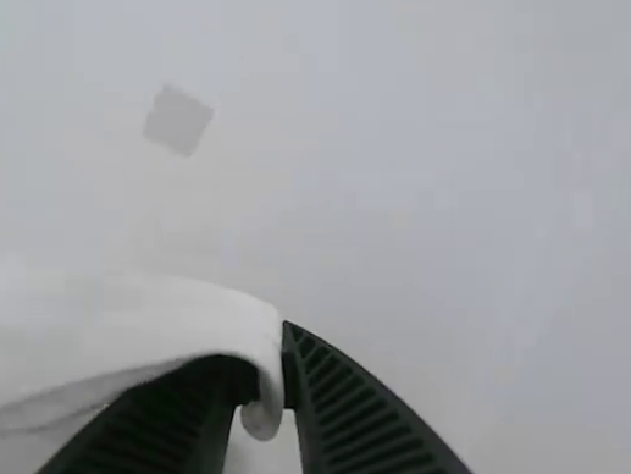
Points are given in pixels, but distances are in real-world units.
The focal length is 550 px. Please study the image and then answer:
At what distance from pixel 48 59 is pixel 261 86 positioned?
0.207 metres

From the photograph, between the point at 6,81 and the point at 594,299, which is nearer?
the point at 6,81

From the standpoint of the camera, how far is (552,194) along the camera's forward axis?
0.626 m

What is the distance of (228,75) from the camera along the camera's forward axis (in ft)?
1.880

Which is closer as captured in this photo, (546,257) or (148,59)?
(148,59)

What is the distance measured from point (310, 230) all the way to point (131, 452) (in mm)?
532

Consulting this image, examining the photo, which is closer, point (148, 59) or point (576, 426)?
point (148, 59)

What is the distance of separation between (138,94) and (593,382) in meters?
0.578

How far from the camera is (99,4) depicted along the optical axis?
52.0 centimetres

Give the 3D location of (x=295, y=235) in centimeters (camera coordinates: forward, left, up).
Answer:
(61.7, 2.2, 0.2)

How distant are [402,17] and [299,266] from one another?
29.0cm

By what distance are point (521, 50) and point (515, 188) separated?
14.7 cm

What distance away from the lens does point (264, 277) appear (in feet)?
2.050

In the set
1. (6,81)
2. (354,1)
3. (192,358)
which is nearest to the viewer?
(192,358)

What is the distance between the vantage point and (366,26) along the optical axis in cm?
58.2

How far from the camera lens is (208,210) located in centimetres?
60.2

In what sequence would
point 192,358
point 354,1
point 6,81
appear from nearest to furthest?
point 192,358
point 6,81
point 354,1

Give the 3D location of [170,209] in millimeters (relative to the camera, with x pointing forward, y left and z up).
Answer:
(593, 157, 30)

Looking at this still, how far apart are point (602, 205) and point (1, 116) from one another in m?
0.643

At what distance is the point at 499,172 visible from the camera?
61.2cm

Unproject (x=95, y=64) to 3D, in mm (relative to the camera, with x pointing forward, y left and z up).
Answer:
(535, 214, 169)

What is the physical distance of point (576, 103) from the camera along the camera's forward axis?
60.5cm

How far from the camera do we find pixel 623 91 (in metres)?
0.594
